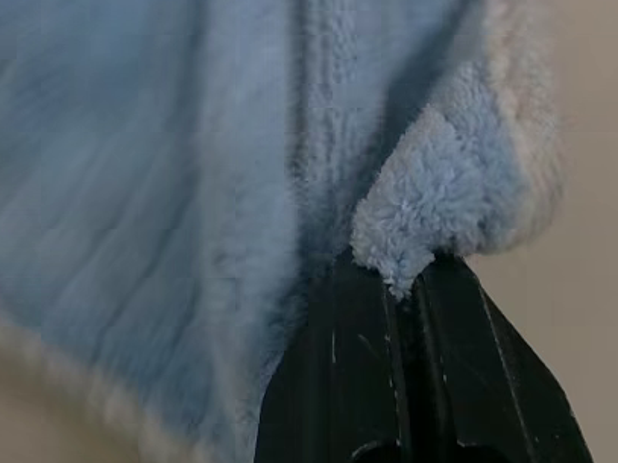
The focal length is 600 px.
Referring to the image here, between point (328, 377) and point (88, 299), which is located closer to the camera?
point (328, 377)

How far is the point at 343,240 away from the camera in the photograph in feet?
0.285

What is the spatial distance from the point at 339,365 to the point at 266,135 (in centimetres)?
4.3

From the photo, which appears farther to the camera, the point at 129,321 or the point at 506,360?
the point at 129,321

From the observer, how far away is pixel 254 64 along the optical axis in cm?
10.1

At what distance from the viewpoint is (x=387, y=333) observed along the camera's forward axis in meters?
0.069

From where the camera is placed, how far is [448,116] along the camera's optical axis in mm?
83

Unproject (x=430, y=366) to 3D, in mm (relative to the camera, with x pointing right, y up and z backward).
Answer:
(14, -15, -67)

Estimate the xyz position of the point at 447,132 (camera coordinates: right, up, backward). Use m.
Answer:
(0.019, 0.014, -0.081)

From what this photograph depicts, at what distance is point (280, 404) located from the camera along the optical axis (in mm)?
64

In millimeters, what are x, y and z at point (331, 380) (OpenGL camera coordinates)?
(2, -16, -64)

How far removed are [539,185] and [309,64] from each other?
4.1 cm

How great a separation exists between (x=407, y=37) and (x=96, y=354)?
7.4 cm

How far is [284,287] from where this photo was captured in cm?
8.6

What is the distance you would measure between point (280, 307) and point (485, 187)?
0.107ft

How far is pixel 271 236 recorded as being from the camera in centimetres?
8.9

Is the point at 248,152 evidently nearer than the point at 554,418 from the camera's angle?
No

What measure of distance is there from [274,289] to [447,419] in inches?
1.29

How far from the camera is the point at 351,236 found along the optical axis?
0.079 meters

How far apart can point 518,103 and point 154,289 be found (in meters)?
0.064

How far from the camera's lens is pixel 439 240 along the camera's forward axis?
0.254ft
